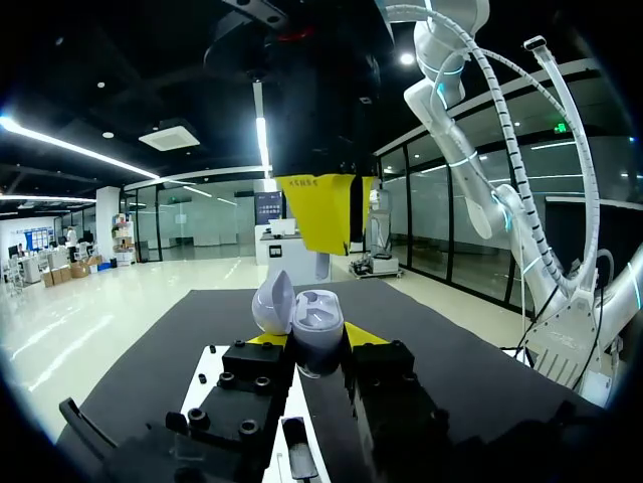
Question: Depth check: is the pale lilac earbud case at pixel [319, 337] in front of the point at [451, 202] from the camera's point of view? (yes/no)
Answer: Yes

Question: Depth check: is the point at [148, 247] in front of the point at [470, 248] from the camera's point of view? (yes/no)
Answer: No

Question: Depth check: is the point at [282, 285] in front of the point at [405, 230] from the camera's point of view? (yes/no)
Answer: Yes

